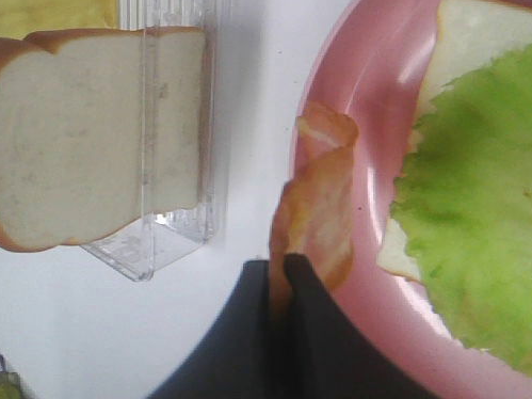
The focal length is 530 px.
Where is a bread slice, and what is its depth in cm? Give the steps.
Pixel: (47, 123)
Opposite edges: (77, 30), (80, 243)
Size in the image = sqrt((80 - 77)**2 + (243 - 30)**2) = 213 px
Real size ~ 9.9 cm
Distance from the camera = focal length * real size / size in the image = 530 * 9.9 / 213 = 24.6 cm
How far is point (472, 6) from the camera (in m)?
0.184
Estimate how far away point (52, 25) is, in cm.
34.6
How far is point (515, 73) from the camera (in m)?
0.174
